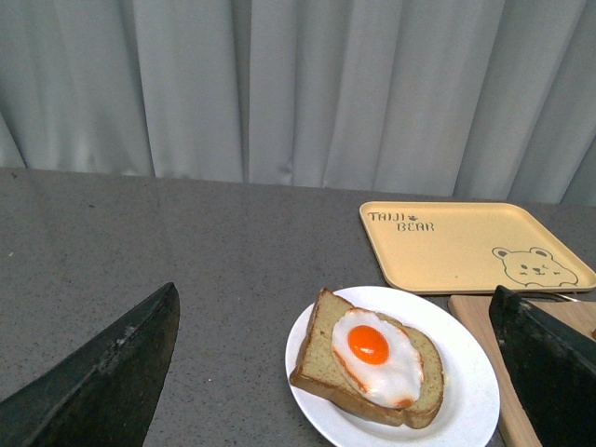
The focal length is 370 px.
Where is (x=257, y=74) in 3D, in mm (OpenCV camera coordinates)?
(-65, -250, 599)

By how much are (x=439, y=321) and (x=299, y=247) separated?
9.01 inches

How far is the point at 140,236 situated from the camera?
1.870 ft

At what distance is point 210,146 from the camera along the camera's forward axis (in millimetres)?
689

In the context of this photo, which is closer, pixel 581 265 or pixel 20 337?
pixel 20 337

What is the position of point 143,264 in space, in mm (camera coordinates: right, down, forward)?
(-213, 49, 514)

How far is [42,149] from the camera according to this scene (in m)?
0.71

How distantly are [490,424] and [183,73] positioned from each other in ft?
2.06

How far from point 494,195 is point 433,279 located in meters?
0.32

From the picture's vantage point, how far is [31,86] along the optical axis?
64.2 centimetres

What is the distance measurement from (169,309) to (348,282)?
42.8cm

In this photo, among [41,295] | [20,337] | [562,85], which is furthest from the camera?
[562,85]

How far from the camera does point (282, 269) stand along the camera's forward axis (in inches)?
20.46

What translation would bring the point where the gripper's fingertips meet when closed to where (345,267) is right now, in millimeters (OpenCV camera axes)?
(57, 37, 428)

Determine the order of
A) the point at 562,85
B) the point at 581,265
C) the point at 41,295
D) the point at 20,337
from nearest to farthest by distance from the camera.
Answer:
the point at 20,337 < the point at 41,295 < the point at 581,265 < the point at 562,85

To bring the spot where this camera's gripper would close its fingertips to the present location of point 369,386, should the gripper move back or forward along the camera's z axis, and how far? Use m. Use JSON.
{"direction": "forward", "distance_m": 0.228}

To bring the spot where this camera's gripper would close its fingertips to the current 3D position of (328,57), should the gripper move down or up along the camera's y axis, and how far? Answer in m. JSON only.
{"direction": "up", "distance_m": 0.296}

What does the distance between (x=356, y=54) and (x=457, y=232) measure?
33.6 centimetres

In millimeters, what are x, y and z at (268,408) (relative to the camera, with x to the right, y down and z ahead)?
(-27, 167, 345)

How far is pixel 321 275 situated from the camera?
1.681 feet

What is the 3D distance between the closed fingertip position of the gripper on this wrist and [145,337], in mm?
49

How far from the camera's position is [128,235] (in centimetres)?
57.1

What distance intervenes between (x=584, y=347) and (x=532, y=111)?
68.7 cm

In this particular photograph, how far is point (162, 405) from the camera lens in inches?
13.48

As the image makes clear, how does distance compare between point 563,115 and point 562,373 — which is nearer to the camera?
point 562,373

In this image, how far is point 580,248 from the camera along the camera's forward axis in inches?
24.05
